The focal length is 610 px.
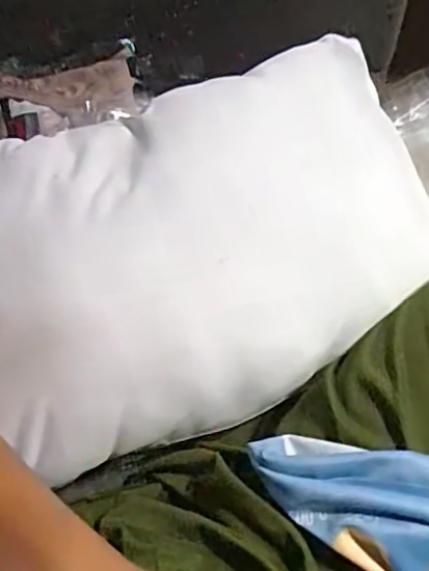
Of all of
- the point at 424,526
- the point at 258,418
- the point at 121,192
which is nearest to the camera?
the point at 424,526

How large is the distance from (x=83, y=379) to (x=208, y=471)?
12.7 cm

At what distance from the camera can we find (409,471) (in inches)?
15.46

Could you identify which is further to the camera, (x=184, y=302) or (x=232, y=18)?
(x=232, y=18)

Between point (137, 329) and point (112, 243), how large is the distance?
0.206 feet

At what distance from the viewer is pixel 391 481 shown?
0.393 meters

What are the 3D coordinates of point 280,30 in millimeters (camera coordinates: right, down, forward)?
(81, -310, 751)

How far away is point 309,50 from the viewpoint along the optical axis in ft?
1.862

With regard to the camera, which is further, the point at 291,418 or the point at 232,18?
the point at 232,18

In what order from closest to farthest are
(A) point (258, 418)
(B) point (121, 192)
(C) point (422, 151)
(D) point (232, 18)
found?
(B) point (121, 192), (A) point (258, 418), (C) point (422, 151), (D) point (232, 18)

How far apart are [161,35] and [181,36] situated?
25mm

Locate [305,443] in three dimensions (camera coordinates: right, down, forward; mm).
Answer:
(64, 112, 425)

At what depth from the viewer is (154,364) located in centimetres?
42.7

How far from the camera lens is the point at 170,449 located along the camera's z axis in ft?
1.661

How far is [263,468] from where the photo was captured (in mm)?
416

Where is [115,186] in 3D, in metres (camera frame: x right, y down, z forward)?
(-0.072, -0.071, 0.438)

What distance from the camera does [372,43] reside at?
0.789 meters

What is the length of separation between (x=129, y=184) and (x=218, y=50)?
0.373 metres

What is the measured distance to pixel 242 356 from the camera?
461 millimetres

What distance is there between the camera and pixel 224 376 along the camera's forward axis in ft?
1.482

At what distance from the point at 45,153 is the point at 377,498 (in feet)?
1.116

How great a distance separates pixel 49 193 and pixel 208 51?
1.263 feet
